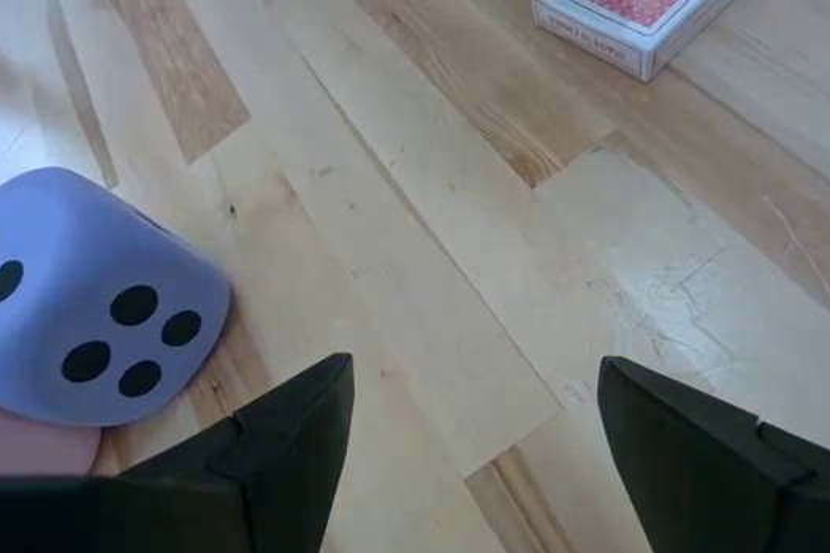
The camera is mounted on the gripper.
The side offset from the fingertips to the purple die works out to thirteen centimetres left.
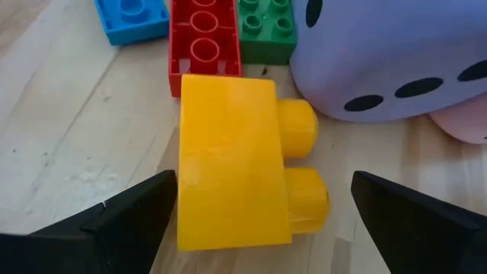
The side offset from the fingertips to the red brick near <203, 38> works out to three centimetres left.
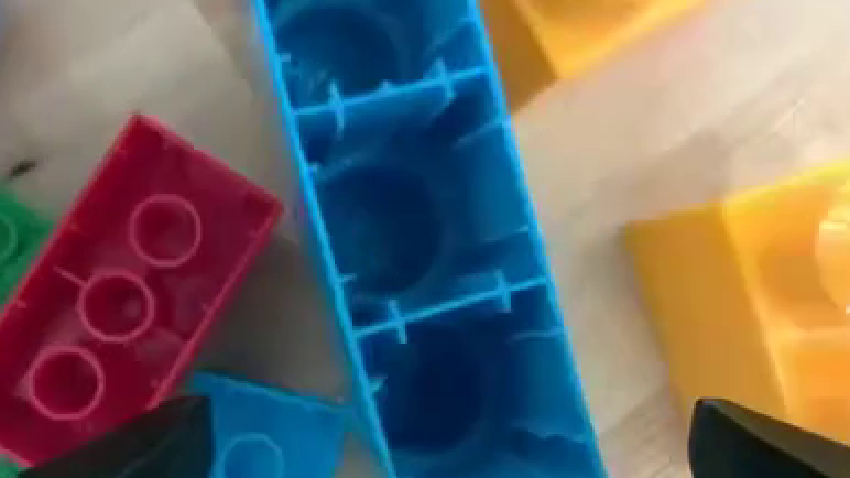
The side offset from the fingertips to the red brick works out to six centimetres left.
